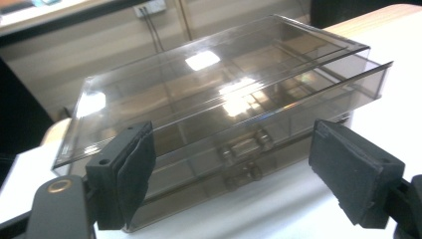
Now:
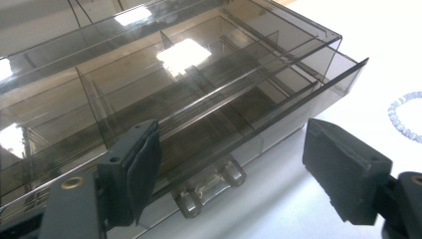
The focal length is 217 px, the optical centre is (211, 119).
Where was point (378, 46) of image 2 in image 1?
out of view
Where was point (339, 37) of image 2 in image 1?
[367, 47]
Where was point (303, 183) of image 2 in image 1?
hidden
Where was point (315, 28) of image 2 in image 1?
[346, 42]
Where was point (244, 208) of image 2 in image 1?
[278, 203]
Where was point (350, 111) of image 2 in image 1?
[402, 130]
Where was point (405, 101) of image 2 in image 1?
out of view
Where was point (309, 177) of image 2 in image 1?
hidden
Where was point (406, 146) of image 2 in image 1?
out of view
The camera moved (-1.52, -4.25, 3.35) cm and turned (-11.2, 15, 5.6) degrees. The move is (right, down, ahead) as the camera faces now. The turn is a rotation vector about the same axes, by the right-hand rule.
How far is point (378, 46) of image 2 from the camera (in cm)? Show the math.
Match in image 1: out of view, so can't triangulate
Depth ≈ 27.6 cm
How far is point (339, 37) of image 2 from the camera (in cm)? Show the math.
Match in image 1: (367, 47)
Lens distortion: small
With the camera's turn undone = (367, 47) rotated by (11.2, -15, -5.6) degrees = (293, -2)
Parallax in x = 293 - 339 = -46 px
Pixels from centre = 293 - 211 = 82 px
Depth = (focal length × move right - pixels from centre × move ahead) / parallax = (217 × (-1.52) - 82 × 3.35) / (-46) = (-329.84 - 274.7) / (-46) = -604.54 / (-46) = 13.1 cm
